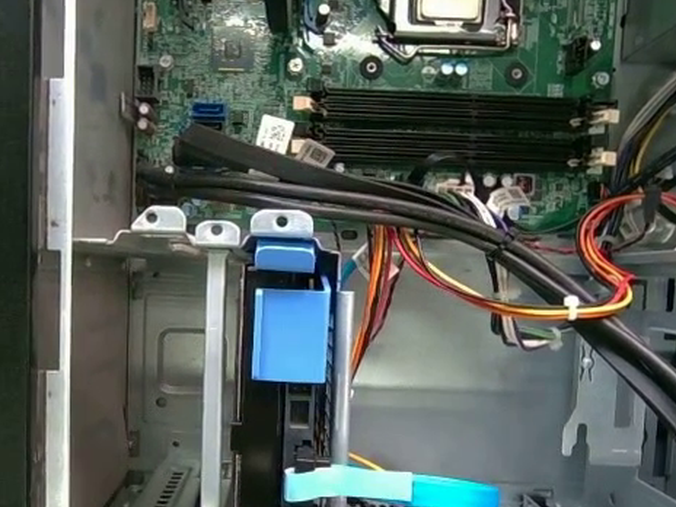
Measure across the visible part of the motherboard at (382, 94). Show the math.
Actual span ≈ 24.3 cm
Edge pixels: (136, 94), (611, 94)
Span in the image = 611 - 136 = 475 px
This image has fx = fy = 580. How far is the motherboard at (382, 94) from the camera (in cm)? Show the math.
Distance = focal length * actual span / span in the image = 580 * 24.3 / 475 = 29.7 cm
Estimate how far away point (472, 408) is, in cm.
32.0
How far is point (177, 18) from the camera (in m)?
0.292
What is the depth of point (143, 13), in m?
0.290
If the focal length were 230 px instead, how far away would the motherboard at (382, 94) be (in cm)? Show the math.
Distance = focal length * actual span / span in the image = 230 * 24.3 / 475 = 11.8 cm
